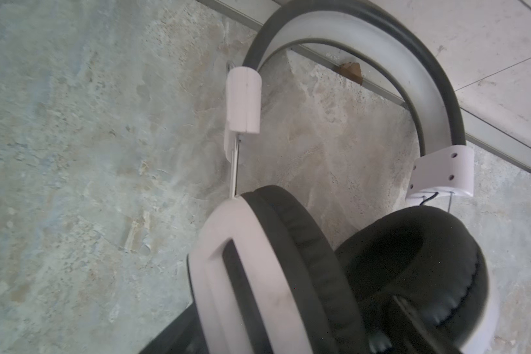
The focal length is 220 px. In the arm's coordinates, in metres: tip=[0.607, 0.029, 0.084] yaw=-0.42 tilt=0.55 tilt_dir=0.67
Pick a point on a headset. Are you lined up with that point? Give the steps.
Headset: pixel (395, 299)
Going straight down, the gripper lands at: (269, 259)
Gap right in the image ≈ 0.033 m
Gap up in the image ≈ 0.010 m, after correcting for the viewing angle (in raw pixels, the point is below the landing spot)
Image right, in the arm's axes = (cos(yaw), sin(yaw)) = (cos(-0.42), sin(-0.42)) = (0.913, -0.408)
Image up, in the arm's axes = (-sin(yaw), cos(yaw)) = (0.408, 0.913)
Move = gap right * image right + gap up * image up = 0.033 * (0.913, -0.408) + 0.010 * (0.408, 0.913) = (0.034, -0.004) m
Goal = tip + move = (0.607, 0.029) + (0.034, -0.004) = (0.641, 0.025) m
Length of the move = sqrt(0.034^2 + (-0.004)^2) = 0.034 m
Lined up (within 0.02 m)? 0.034 >= 0.02, so no
